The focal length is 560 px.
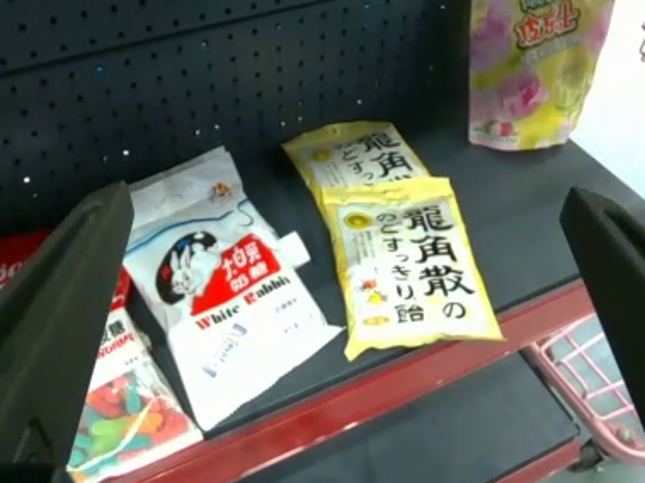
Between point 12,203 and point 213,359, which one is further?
point 12,203

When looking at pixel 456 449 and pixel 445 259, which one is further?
pixel 456 449

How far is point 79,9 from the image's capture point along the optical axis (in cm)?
44.2

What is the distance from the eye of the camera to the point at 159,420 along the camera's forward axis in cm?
41.4

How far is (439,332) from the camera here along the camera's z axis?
0.460 m

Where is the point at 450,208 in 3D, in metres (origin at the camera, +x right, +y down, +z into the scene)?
(0.127, -0.032, 0.551)

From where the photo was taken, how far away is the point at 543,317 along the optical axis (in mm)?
523

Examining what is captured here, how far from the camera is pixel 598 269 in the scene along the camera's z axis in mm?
114

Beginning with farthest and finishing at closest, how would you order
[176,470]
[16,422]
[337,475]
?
1. [337,475]
2. [176,470]
3. [16,422]

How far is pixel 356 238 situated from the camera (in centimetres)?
52.0

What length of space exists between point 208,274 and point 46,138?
20.4 centimetres

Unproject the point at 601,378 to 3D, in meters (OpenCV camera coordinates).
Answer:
(0.470, 0.230, 0.941)

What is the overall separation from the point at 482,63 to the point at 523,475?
58.8 cm

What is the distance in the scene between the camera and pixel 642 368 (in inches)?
3.89

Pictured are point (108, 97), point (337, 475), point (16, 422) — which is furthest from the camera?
point (337, 475)

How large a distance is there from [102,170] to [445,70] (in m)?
0.404

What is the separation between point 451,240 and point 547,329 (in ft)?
0.410

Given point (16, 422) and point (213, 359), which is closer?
point (16, 422)

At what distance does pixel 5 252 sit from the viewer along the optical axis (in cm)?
52.6

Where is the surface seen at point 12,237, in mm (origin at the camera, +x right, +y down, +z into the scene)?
(-308, -4, 545)

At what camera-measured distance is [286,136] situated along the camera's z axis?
626mm

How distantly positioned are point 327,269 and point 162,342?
16.0cm

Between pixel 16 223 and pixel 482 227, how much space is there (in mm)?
469
